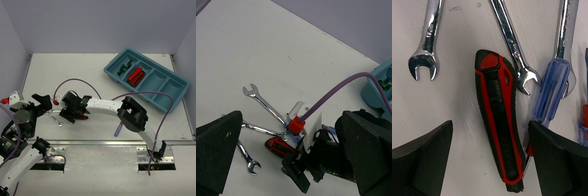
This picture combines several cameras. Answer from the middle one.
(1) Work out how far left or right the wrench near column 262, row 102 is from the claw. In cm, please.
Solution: 8.9 to the left
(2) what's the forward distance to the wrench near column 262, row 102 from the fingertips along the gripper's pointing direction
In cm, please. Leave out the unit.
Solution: 18.9
